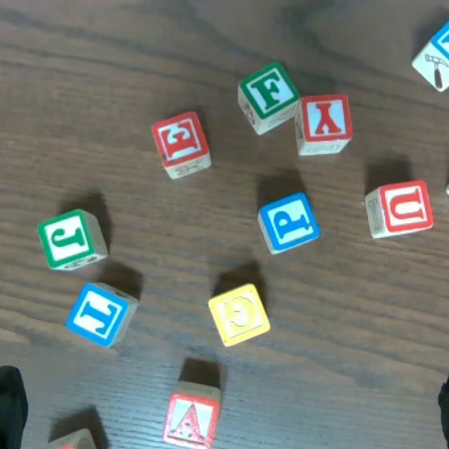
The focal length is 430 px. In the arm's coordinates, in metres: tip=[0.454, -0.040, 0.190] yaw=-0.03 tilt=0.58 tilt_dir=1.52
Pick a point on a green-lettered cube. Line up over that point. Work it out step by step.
Green-lettered cube: pixel (71, 231)
Where the gripper would land: (222, 328)
Gap right in the picture ≈ -0.095 m
Gap up in the picture ≈ 0.058 m
Picture right, in the arm's axes = (cos(yaw), sin(yaw)) = (cos(-0.03), sin(-0.03)) = (1.000, -0.030)
Picture up, in the arm's axes = (-sin(yaw), cos(yaw)) = (0.030, 1.000)
Move = gap right × picture right + gap up × picture up = -0.095 × (1.000, -0.030) + 0.058 × (0.030, 1.000) = (-0.093, 0.061) m
New position = tip + move = (0.454, -0.040) + (-0.093, 0.061) = (0.361, 0.021) m
Distance to move = √((-0.093)² + 0.061²) = 0.111 m
Already lined up (within 0.02 m)? 0.111 ≥ 0.02, so no
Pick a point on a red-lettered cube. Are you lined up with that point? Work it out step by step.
Red-lettered cube: pixel (177, 132)
Where the gripper would land: (222, 328)
Gap right in the picture ≈ -0.030 m
Gap up in the picture ≈ 0.122 m
Picture right, in the arm's axes = (cos(yaw), sin(yaw)) = (cos(-0.03), sin(-0.03)) = (1.000, -0.030)
Picture up, in the arm's axes = (-sin(yaw), cos(yaw)) = (0.030, 1.000)
Move = gap right × picture right + gap up × picture up = -0.030 × (1.000, -0.030) + 0.122 × (0.030, 1.000) = (-0.026, 0.123) m
New position = tip + move = (0.454, -0.040) + (-0.026, 0.123) = (0.428, 0.083) m
Distance to move = √((-0.026)² + 0.123²) = 0.126 m
Lined up (within 0.02 m)? 0.126 ≥ 0.02, so no
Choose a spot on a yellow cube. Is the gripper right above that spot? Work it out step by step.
Yellow cube: pixel (235, 306)
Where the gripper would land: (222, 328)
Gap right in the picture ≈ 0.008 m
Gap up in the picture ≈ 0.013 m
Picture right, in the arm's axes = (cos(yaw), sin(yaw)) = (cos(-0.03), sin(-0.03)) = (1.000, -0.030)
Picture up, in the arm's axes = (-sin(yaw), cos(yaw)) = (0.030, 1.000)
Move = gap right × picture right + gap up × picture up = 0.008 × (1.000, -0.030) + 0.013 × (0.030, 1.000) = (0.008, 0.013) m
New position = tip + move = (0.454, -0.040) + (0.008, 0.013) = (0.462, -0.027) m
Distance to move = √(0.008² + 0.013²) = 0.015 m
Lined up (within 0.02 m)? 0.015 < 0.02, so yes
